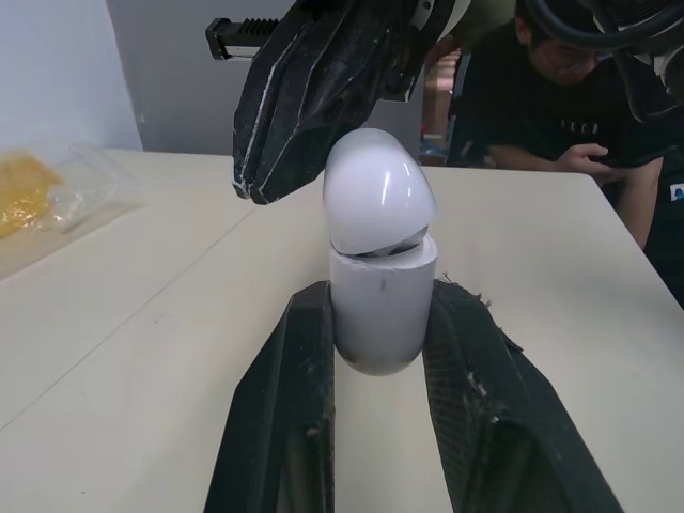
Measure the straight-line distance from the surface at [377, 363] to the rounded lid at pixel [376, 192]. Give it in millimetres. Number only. 34
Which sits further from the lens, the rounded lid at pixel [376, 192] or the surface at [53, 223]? surface at [53, 223]
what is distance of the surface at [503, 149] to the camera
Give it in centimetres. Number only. 95.5
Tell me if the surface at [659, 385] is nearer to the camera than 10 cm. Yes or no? no
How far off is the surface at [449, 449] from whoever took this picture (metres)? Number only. 0.072
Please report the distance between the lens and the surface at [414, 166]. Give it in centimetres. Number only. 7.7
